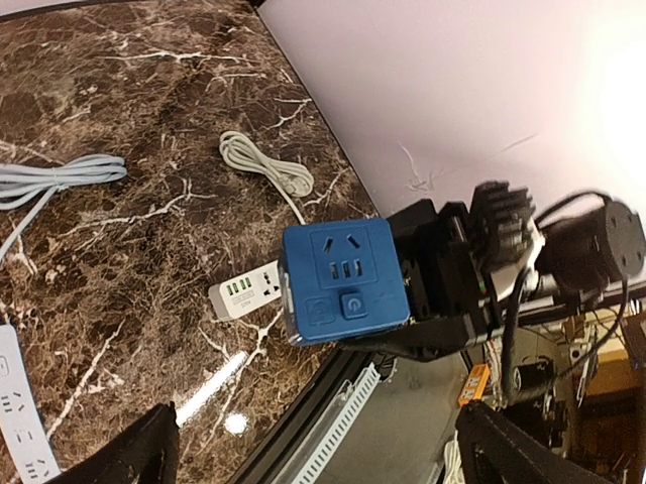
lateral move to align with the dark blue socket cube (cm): 1.1 to the right
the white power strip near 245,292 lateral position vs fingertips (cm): 9.3 to the left
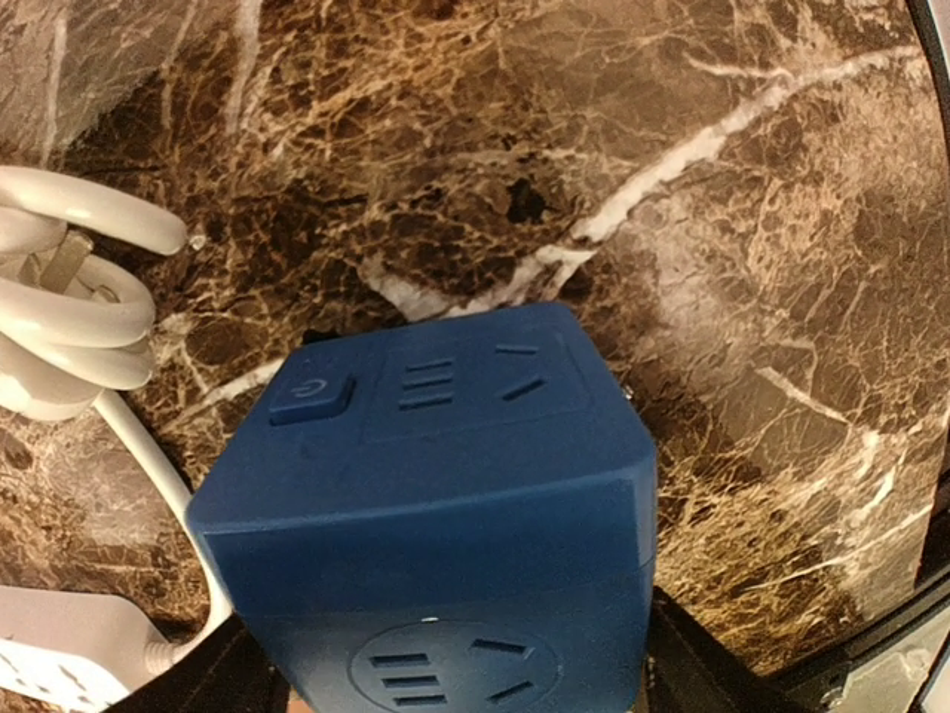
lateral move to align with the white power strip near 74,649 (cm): 13.4 to the left
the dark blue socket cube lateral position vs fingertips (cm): 0.4 to the left
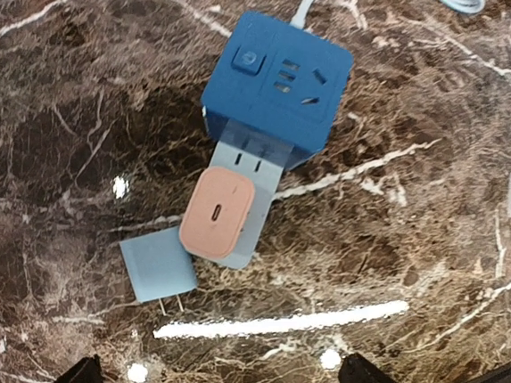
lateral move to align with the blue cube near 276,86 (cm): 2.3 to the right
